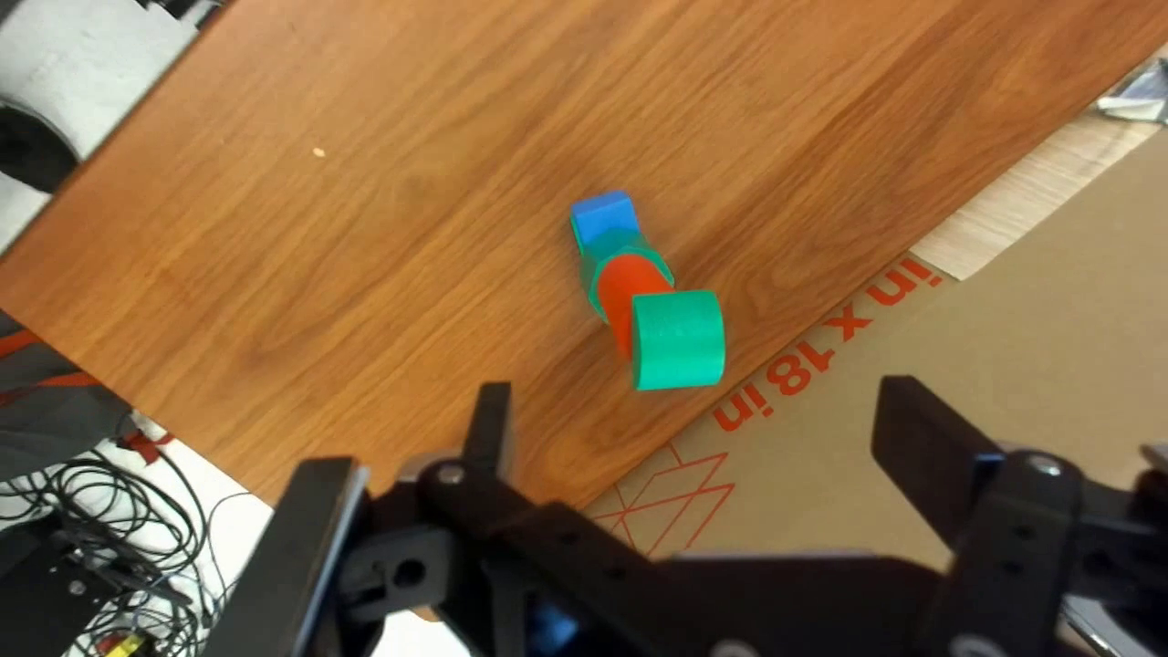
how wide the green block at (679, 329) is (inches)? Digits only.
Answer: 1.2
